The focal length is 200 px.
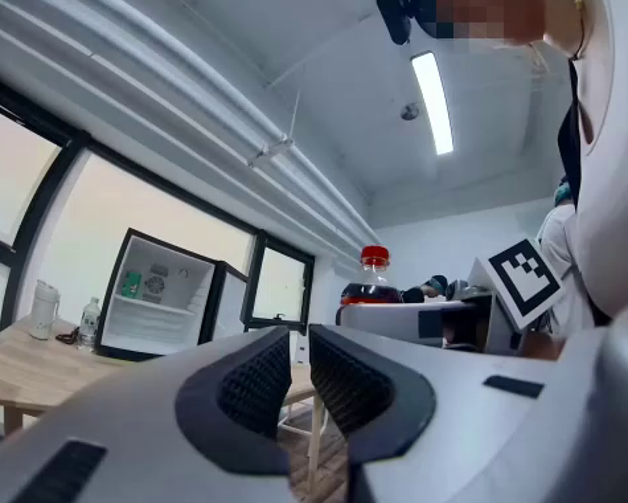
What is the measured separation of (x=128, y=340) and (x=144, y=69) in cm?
132.6

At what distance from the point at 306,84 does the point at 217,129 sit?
1393 millimetres

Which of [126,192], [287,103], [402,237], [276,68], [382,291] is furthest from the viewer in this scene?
[402,237]

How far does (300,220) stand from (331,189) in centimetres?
60.4

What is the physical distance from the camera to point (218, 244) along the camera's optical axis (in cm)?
162.1

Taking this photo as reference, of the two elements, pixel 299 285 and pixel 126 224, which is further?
pixel 299 285

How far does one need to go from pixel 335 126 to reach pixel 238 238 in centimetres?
184.5

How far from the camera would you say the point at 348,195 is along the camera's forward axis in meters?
2.896

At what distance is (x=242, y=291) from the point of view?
3.706 ft

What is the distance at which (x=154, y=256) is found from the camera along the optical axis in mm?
782

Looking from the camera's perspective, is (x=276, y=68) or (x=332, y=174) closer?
(x=276, y=68)

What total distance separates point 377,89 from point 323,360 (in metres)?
2.533

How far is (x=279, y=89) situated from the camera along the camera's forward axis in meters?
1.750

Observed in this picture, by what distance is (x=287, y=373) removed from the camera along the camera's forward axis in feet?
0.346

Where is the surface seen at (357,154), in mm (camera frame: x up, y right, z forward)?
(1410, 667, 2695)

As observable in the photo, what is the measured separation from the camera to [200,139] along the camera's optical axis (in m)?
1.105

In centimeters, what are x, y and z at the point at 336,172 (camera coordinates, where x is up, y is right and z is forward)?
(109.0, 32.9, 264.1)

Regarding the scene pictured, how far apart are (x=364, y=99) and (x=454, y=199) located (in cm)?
205.0

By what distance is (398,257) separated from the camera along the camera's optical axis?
2975mm

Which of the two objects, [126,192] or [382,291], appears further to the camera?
[126,192]

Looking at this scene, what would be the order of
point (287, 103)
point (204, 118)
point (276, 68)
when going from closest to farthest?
point (204, 118) < point (276, 68) < point (287, 103)

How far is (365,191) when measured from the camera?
342.5cm

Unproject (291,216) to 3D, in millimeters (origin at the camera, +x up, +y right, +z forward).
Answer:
(350, -224, 1967)
